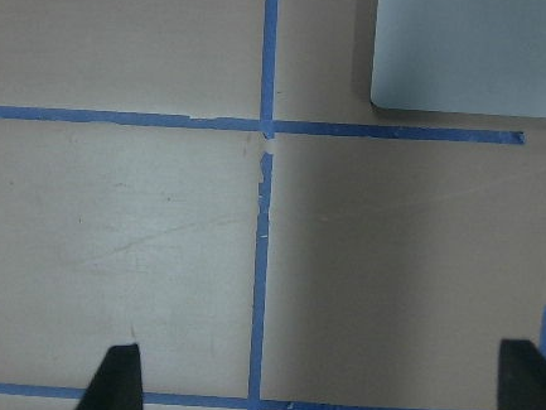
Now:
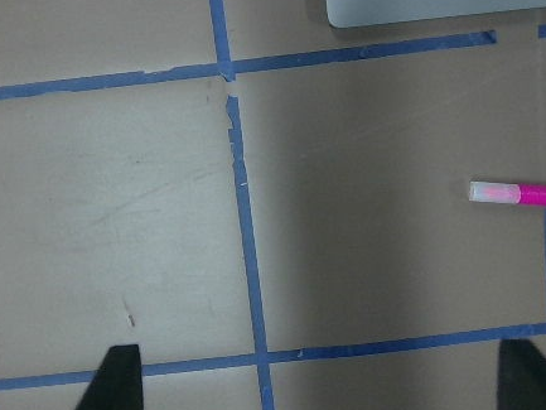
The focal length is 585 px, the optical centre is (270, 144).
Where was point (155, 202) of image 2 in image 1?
[178, 240]
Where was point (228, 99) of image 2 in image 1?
[264, 154]
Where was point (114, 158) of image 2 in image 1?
[146, 192]
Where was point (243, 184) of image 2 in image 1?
[264, 237]
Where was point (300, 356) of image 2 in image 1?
[290, 408]
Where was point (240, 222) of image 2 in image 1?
[254, 272]
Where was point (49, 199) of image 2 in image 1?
[79, 221]
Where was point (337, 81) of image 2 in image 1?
[368, 155]
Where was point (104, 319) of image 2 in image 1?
[109, 342]
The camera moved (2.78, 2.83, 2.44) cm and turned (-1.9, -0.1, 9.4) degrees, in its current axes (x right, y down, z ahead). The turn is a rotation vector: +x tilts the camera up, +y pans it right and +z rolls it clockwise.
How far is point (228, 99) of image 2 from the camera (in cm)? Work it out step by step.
Same point in image 1: (264, 154)
Lens distortion: small
Without the rotation = (264, 154) rotated by (1.9, 0.1, -9.4) degrees = (265, 135)
Disparity in x = 265 - 228 = 37 px
Pixels from centre = 265 - 270 = -5 px
Depth = (focal length × move right - pixels from centre × move ahead) / disparity = (585 × 2.78 - (-5) × 2.44) / 37 = (1626.3 - (-12.2)) / 37 = 1638.5 / 37 = 44.3 cm
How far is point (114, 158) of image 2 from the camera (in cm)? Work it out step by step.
Same point in image 1: (146, 192)
Lens distortion: small
Without the rotation = (146, 192) rotated by (1.9, 0.1, -9.4) degrees = (155, 192)
Disparity in x = 155 - 114 = 41 px
Pixels from centre = 155 - 270 = -115 px
Depth = (focal length × move right - pixels from centre × move ahead) / disparity = (585 × 2.78 - (-115) × 2.44) / 41 = (1626.3 - (-280.6)) / 41 = 1906.9 / 41 = 46.5 cm
